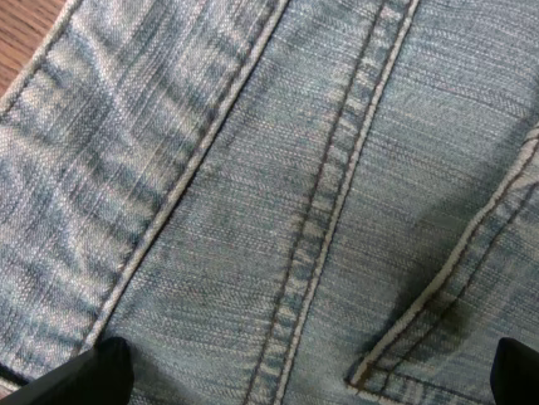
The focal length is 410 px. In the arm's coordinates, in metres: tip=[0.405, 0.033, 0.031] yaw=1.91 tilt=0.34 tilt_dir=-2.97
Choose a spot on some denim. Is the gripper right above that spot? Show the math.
Denim: pixel (309, 184)
Where the gripper would land: (305, 305)
Error right in the picture ≈ 0.001 m
Error up in the picture ≈ 0.039 m
Picture right, in the arm's axes = (cos(yaw), sin(yaw)) = (cos(1.91), sin(1.91)) = (-0.333, 0.943)
Picture up, in the arm's axes = (-sin(yaw), cos(yaw)) = (-0.943, -0.333)
Move = error right × picture right + error up × picture up = 0.001 × (-0.333, 0.943) + 0.039 × (-0.943, -0.333) = (-0.037, -0.012) m
Goal = tip + move = (0.405, 0.033) + (-0.037, -0.012) = (0.368, 0.021) m
Length of the move = √((-0.037)² + (-0.012)²) = 0.039 m
Lined up (within 0.02 m)? 0.039 ≥ 0.02, so no
